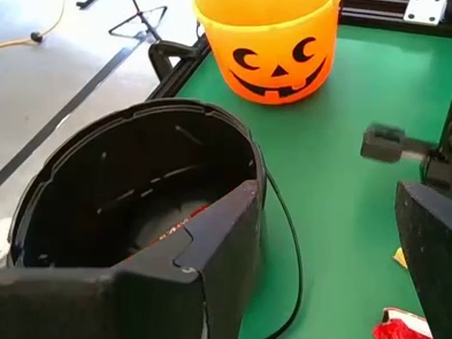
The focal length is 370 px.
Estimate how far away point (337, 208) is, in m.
0.38
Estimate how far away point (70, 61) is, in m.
2.20
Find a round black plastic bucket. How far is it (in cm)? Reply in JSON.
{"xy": [162, 155], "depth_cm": 35.4}
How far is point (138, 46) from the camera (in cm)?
222.9
